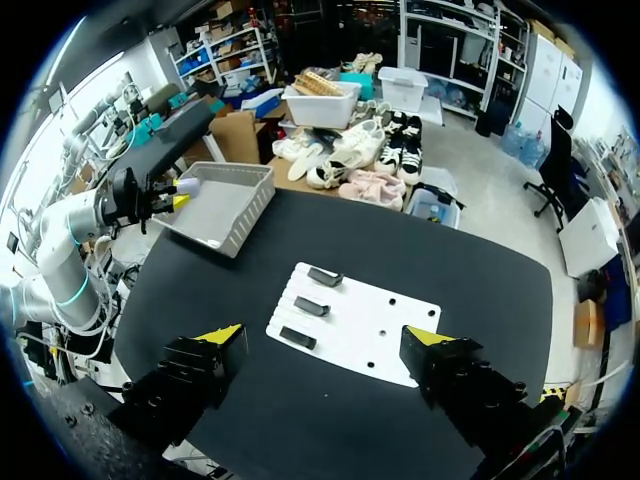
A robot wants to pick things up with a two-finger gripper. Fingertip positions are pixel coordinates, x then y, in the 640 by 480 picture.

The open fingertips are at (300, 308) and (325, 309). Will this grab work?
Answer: No

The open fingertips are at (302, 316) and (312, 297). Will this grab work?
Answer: Yes

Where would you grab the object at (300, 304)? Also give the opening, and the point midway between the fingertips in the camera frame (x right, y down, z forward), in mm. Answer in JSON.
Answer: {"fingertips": [[309, 319], [317, 299]], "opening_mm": 40, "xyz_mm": [-20, 105, 371]}

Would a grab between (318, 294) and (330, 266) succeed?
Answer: Yes

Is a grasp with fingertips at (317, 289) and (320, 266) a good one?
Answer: Yes

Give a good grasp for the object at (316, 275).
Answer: [[322, 289], [329, 270]]

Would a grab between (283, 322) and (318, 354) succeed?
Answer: Yes

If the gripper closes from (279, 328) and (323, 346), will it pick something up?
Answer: Yes

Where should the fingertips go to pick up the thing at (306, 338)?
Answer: [[295, 349], [304, 328]]

